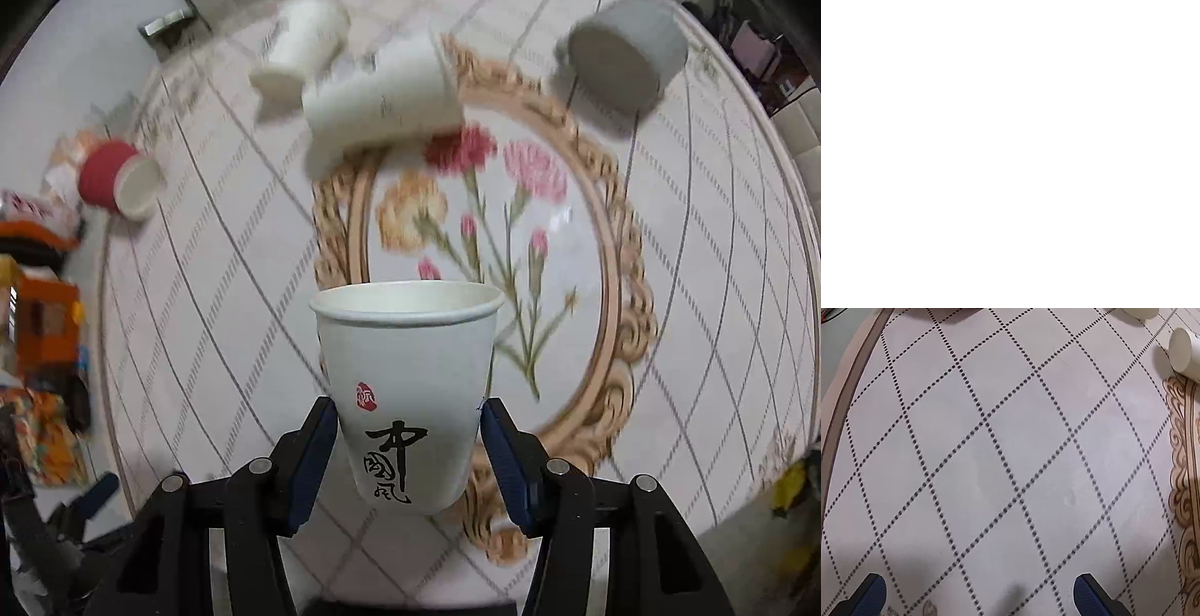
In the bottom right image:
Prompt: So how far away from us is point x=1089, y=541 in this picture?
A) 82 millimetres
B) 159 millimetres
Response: B) 159 millimetres

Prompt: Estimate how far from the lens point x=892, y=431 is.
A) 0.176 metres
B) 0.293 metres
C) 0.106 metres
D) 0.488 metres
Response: A) 0.176 metres

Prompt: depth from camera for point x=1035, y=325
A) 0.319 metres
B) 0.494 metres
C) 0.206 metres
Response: C) 0.206 metres

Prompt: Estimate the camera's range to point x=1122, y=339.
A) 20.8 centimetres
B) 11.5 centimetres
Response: A) 20.8 centimetres

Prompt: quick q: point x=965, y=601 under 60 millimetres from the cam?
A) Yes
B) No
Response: B) No

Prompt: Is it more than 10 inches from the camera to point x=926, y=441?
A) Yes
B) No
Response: B) No

